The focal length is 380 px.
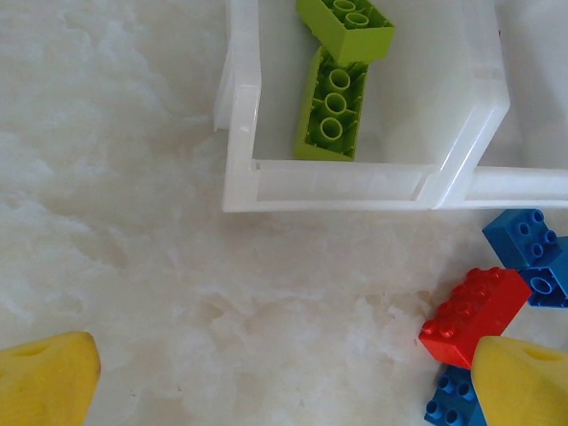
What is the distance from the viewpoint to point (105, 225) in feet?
0.631

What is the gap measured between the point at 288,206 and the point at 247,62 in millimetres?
72

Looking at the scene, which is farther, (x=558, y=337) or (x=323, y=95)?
(x=558, y=337)

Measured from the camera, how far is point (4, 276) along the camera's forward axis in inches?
6.91

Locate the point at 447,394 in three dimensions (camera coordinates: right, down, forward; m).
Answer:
(0.095, 0.106, 0.217)

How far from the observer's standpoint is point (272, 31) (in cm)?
23.9

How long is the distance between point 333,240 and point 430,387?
0.108m

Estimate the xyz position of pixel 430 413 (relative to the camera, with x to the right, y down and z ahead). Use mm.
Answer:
(86, 117, 219)

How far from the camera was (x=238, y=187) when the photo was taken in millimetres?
174

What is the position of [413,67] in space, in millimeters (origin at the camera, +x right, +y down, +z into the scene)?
(75, -84, 218)

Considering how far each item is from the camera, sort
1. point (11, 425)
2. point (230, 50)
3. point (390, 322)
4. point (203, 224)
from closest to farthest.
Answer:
point (11, 425) → point (230, 50) → point (203, 224) → point (390, 322)

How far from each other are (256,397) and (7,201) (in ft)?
0.523

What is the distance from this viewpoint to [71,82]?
0.201m

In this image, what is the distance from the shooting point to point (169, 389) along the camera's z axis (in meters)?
0.187

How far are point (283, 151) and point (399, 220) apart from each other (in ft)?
0.286

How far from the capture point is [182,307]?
7.71 inches

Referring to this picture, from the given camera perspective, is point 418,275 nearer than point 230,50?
No

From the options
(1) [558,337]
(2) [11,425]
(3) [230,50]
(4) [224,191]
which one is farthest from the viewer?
(1) [558,337]

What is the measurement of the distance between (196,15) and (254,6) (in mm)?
96

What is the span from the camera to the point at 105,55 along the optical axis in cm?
20.8

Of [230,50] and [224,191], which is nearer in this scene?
[230,50]

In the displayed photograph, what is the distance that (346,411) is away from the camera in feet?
0.691

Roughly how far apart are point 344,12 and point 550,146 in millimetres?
175
